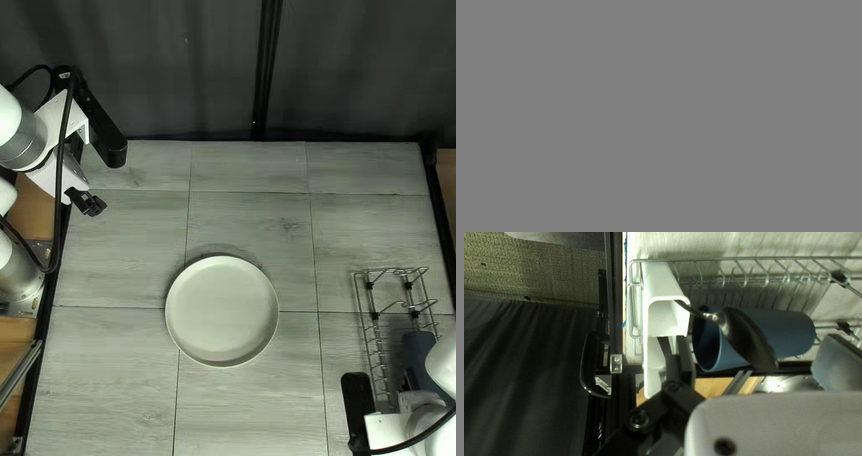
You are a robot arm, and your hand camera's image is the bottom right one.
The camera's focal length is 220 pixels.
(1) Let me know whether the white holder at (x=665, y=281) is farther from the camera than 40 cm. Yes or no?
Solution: No.
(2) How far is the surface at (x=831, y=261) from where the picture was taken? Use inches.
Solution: Looks like 12.6 in.
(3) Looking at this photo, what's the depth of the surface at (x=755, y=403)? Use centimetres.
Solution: Depth: 8.0 cm.
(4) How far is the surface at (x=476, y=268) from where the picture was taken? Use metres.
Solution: Approximately 1.066 m.
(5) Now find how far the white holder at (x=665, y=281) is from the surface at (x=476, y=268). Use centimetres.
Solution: Close to 125.1 cm.
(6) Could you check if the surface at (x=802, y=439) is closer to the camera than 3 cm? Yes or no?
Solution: No.
